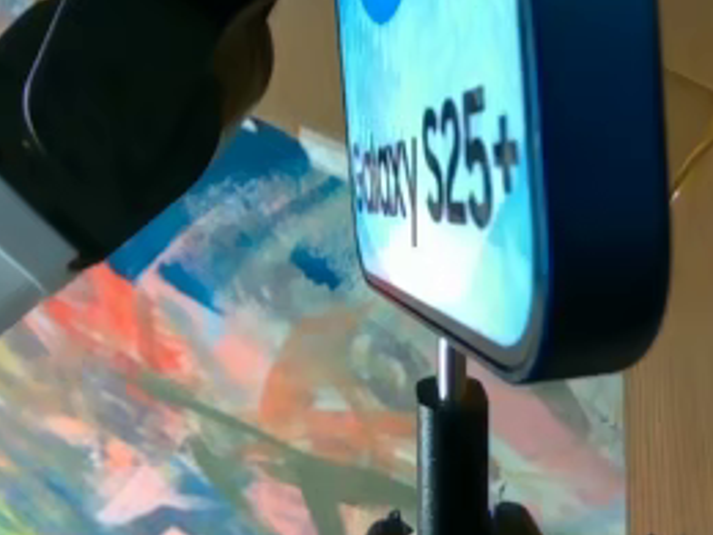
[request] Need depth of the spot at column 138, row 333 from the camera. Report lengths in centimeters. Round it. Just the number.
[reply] 107
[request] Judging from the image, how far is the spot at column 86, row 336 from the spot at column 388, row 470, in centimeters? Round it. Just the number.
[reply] 40
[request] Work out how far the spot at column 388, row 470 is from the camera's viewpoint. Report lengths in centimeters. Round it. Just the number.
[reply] 112
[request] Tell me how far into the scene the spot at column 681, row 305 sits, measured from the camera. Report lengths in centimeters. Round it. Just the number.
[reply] 68
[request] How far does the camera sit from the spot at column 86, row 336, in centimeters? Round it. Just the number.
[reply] 110
